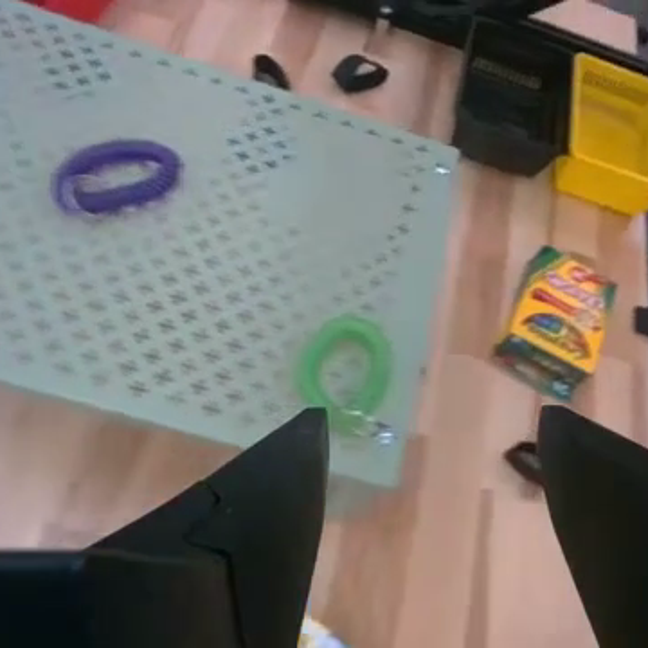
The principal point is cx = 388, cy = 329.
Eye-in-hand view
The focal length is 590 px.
(1) What is the 3D position of the small black clip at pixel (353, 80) relative to the camera, given as x, y, z in cm with axes x forward, y right, z down?
Solution: (55.7, -3.2, -23.9)
